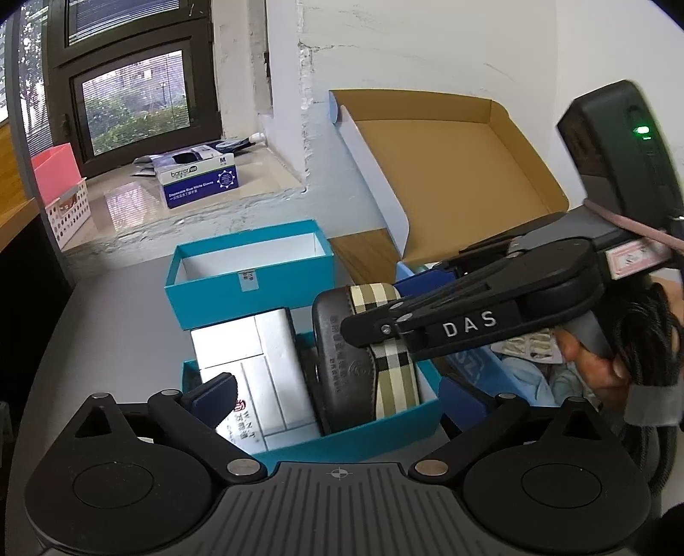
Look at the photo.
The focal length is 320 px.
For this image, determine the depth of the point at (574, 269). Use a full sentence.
The distance between the camera and the point at (574, 269) comes out to 88 millimeters.
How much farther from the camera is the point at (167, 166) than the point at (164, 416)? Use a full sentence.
From the camera, the point at (167, 166) is more distant than the point at (164, 416) by 380 millimeters.
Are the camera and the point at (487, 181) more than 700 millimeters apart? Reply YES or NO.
NO
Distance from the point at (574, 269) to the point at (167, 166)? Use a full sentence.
The point at (167, 166) and the point at (574, 269) sit about 568 millimeters from each other.
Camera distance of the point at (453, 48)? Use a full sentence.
Along the camera's viewing axis, the point at (453, 48) is 402 millimeters out.
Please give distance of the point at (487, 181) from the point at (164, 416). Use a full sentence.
The real-world distance between the point at (487, 181) and the point at (164, 416) is approximately 502 millimeters.
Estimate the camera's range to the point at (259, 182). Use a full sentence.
The distance from the camera to the point at (259, 182) is 516 millimeters.
